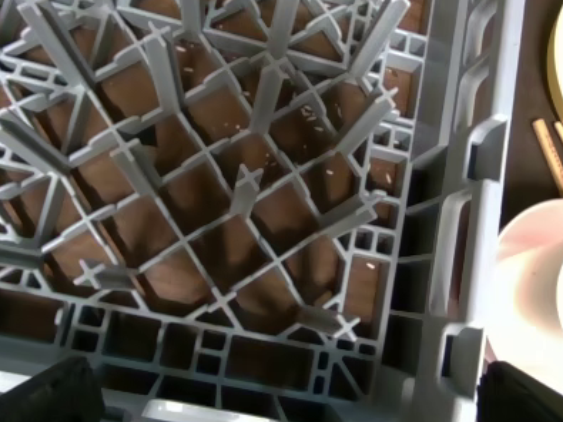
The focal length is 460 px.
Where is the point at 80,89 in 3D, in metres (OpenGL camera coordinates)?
(-0.116, 0.071, -0.270)

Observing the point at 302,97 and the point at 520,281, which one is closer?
the point at 520,281

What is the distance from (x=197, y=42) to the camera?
0.291 m

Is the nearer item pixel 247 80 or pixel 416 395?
pixel 416 395

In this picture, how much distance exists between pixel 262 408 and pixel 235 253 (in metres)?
0.089

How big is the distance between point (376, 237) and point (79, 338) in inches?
7.05

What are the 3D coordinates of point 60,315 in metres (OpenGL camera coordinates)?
(-0.120, -0.057, -0.252)

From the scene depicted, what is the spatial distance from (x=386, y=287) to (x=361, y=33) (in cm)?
16.7

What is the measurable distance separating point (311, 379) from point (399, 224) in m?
0.106

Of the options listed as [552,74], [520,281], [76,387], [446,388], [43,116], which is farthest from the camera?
[552,74]

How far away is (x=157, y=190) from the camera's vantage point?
275mm

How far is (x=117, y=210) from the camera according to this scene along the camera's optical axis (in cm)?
27.3

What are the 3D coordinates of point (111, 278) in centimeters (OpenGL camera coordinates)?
(-9.0, -3.6, -24.6)

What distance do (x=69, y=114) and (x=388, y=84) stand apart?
0.665ft

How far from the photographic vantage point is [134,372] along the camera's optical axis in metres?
0.251

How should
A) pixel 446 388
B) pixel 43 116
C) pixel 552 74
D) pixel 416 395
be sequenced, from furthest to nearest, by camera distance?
pixel 552 74 → pixel 43 116 → pixel 416 395 → pixel 446 388

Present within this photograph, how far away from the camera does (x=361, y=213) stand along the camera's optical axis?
0.210 meters

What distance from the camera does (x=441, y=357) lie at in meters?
0.210

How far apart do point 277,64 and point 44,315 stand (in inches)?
7.29

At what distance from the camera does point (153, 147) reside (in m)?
0.281

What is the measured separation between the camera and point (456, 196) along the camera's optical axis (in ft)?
0.760

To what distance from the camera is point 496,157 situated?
211mm

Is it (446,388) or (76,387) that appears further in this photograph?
(446,388)
